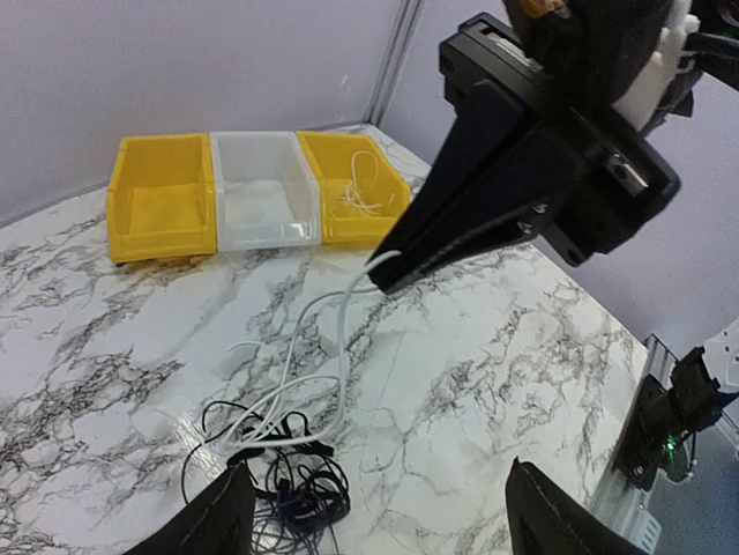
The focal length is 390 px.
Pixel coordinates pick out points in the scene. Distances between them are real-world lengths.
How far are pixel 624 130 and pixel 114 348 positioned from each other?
16.21 inches

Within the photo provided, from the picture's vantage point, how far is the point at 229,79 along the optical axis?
0.52 m

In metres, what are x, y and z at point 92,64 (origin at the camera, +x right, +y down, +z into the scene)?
(-0.358, -0.278, 0.346)

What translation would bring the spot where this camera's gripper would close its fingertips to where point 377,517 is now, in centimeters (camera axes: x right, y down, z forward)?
(-0.1, 14.1, 19.4)

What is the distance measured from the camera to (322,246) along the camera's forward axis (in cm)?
48.7

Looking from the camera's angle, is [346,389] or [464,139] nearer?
[464,139]

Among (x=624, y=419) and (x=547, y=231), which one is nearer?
(x=547, y=231)

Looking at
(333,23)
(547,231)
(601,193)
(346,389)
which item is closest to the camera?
(601,193)

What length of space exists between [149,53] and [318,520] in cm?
57.2

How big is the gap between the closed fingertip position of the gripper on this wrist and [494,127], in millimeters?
111

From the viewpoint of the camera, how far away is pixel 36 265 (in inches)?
13.28

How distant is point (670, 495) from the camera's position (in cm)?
36.0

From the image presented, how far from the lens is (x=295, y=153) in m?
0.48

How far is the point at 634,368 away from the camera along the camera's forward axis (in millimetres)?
501

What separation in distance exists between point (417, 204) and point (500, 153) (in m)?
0.03

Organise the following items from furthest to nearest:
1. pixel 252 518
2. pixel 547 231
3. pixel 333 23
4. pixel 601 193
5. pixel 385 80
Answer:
pixel 385 80 → pixel 333 23 → pixel 547 231 → pixel 601 193 → pixel 252 518

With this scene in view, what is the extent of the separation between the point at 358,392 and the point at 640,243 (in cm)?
52.1

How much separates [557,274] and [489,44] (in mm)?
551

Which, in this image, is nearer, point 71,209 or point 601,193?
point 601,193

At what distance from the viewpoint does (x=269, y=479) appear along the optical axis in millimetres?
286

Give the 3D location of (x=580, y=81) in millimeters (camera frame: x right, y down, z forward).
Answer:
(63, -63, 99)

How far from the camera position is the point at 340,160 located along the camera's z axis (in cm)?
56.6

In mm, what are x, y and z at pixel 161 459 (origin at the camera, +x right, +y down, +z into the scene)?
(-179, 144, 267)

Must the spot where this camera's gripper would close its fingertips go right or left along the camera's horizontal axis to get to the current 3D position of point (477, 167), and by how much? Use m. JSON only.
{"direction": "right", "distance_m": 0.031}

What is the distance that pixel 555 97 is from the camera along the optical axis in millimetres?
108

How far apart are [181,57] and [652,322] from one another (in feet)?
2.84

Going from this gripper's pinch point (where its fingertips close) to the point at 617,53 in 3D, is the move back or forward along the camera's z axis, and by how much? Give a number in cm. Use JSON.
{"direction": "back", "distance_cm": 2.5}
